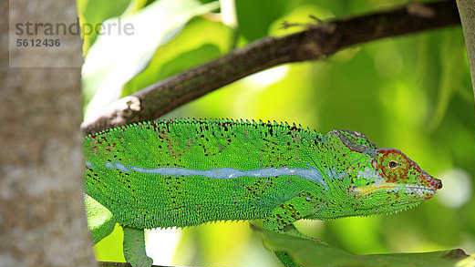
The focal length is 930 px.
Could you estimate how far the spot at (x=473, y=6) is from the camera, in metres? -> Depth: 0.443 m.
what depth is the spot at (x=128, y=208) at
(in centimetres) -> Its depth is about 50.7 cm.
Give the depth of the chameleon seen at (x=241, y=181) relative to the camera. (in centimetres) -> It's roughly 50.7 cm from the lens.
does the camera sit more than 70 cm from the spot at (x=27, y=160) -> No.
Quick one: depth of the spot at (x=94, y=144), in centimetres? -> 49.3 cm or so.
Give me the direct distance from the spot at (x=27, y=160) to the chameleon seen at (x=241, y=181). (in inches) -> They're about 8.1 in apart.
